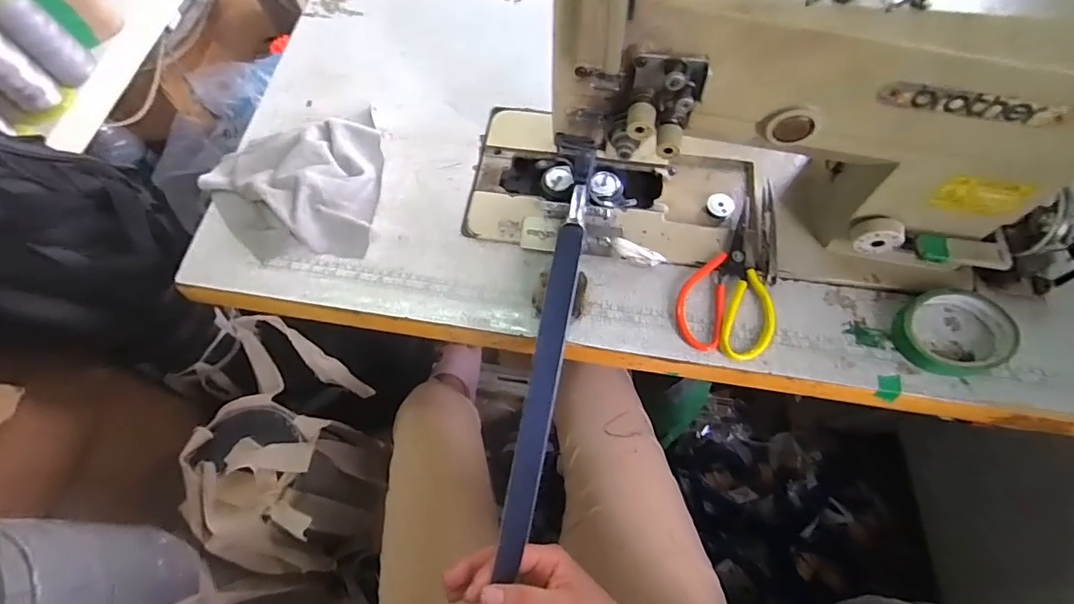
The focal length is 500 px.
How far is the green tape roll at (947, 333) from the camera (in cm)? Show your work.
Endpoints: (891, 325), (1019, 341)
Real size ≈ 12.1 cm
Size in pixels = √((1019 − 891)² + (341 − 325)²) = 129 px
Distance from the camera = focal length × real size ÷ size in pixels = 500 × 12.1 ÷ 129 = 46.9 cm
